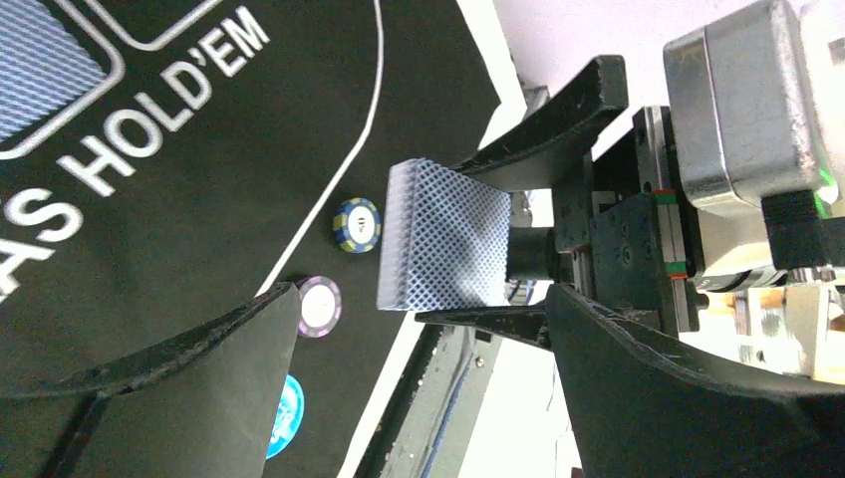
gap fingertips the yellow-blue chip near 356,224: 0.170 metres.
